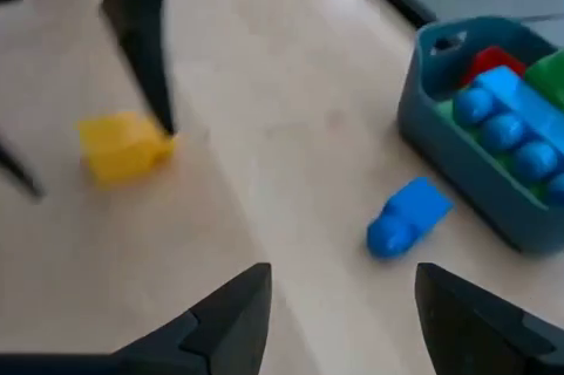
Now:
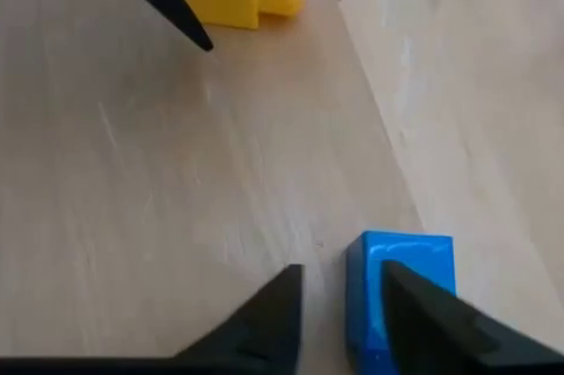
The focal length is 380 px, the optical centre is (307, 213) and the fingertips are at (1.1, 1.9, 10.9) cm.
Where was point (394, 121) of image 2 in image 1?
[250, 210]
